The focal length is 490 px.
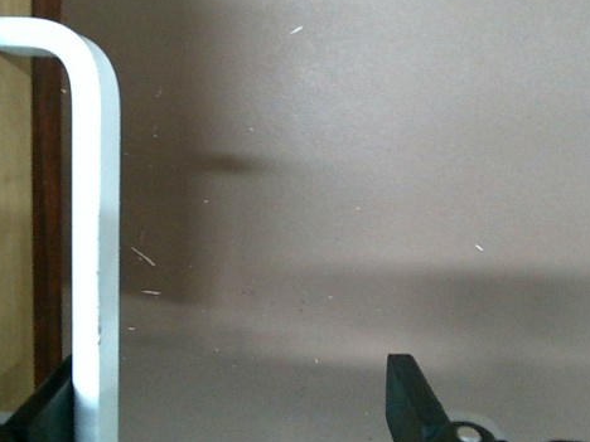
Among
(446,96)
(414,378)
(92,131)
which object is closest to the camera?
(92,131)

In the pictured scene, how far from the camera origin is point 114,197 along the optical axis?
0.123 meters

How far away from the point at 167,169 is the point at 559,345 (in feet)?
0.734

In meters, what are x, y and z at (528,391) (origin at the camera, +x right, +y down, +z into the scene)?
(0.119, 0.086, 0.255)

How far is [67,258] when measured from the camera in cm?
16.3

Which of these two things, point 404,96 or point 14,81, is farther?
point 404,96

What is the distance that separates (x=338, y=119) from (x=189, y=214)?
3.82 inches

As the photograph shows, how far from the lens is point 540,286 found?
248 millimetres

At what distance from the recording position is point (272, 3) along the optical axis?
0.250 metres

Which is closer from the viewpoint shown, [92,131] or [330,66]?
[92,131]

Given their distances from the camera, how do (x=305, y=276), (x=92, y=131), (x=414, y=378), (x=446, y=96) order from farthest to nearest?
(x=305, y=276) → (x=446, y=96) → (x=414, y=378) → (x=92, y=131)

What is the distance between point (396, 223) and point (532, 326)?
8.5 cm

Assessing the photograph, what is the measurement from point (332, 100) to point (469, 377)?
16.0 cm

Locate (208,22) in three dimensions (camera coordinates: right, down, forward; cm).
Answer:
(-4.6, -10.7, 25.6)

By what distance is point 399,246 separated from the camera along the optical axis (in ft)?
0.841

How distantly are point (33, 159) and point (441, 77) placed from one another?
7.42 inches

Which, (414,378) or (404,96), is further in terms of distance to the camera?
(404,96)

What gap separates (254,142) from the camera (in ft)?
0.856

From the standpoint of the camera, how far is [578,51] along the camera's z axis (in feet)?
0.759

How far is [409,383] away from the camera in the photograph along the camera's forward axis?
0.138 meters

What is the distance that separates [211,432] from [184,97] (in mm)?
193

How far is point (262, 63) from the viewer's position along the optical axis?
0.255 metres

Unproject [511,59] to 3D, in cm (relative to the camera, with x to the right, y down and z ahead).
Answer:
(10.5, -7.8, 23.6)
